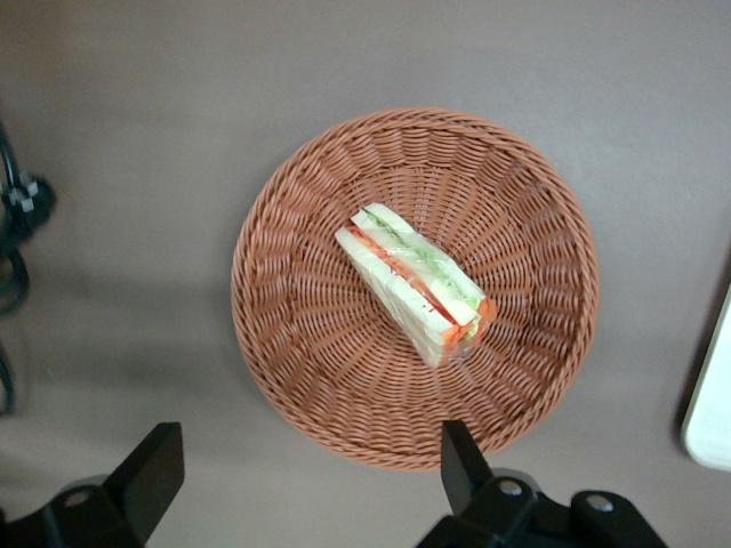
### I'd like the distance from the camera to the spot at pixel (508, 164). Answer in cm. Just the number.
34.7

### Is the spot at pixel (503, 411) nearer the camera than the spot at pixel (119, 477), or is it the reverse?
spot at pixel (119, 477)

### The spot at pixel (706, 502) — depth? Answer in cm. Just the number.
43.7

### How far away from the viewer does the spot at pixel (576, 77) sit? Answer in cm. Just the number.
37.9

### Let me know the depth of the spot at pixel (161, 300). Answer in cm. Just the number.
40.9

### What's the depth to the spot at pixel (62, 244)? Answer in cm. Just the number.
40.3

